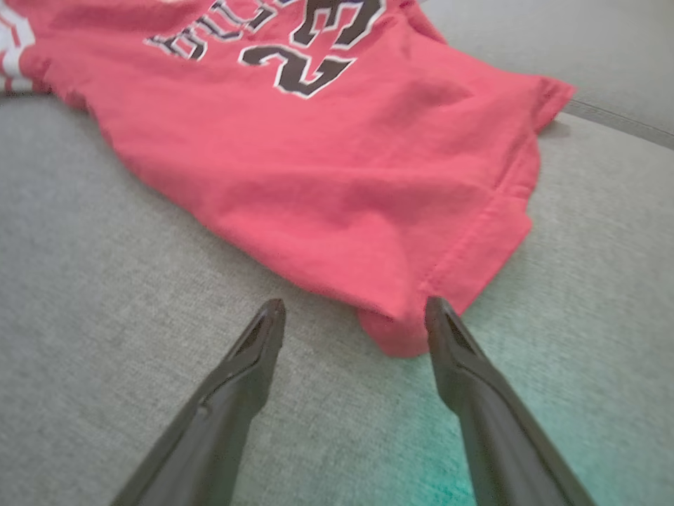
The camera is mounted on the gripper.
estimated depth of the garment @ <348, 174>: 13.4 centimeters
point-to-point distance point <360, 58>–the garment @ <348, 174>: 11.5 centimeters
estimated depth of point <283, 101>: 19.9 centimeters
